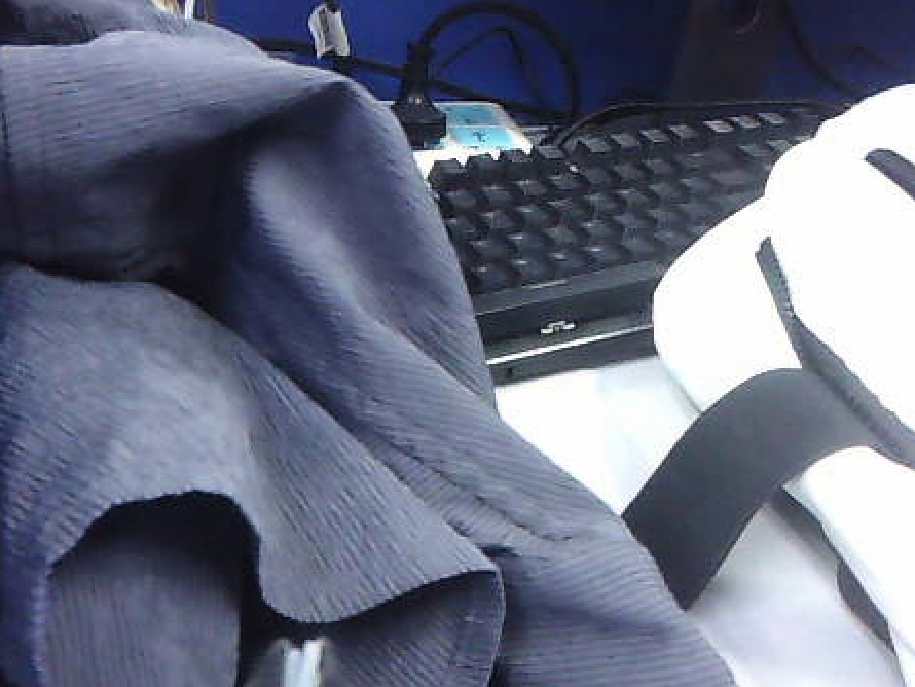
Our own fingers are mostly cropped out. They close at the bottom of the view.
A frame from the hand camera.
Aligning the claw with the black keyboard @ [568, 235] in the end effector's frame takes 0.085 m right and 0.103 m down.
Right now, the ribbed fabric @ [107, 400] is 0.095 m from the gripper tips.
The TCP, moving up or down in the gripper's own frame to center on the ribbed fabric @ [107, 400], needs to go 0.026 m down.
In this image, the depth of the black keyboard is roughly 0.413 m.
